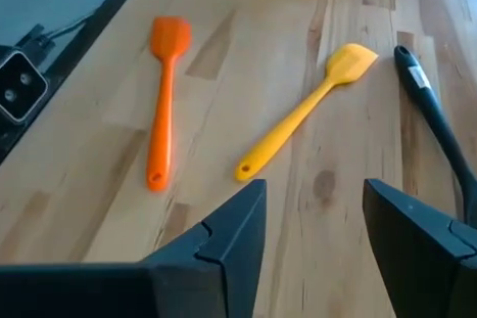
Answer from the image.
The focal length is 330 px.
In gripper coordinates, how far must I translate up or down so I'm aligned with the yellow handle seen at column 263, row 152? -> 5.4 centimetres down
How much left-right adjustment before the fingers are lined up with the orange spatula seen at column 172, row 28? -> 13.3 centimetres left
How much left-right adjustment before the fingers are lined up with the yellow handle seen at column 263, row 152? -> 3.1 centimetres left
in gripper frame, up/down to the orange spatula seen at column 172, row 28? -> 3.9 centimetres up
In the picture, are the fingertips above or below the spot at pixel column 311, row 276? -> above
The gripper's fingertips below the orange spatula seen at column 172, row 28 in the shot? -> yes
